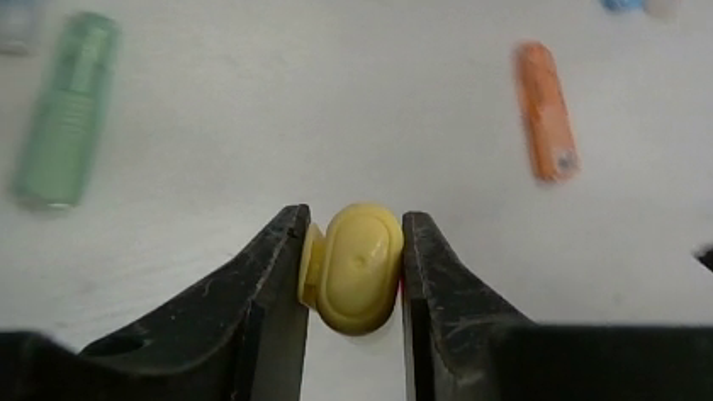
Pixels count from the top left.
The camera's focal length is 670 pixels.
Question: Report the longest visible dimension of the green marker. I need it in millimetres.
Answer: 85 millimetres

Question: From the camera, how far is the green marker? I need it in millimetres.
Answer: 279 millimetres

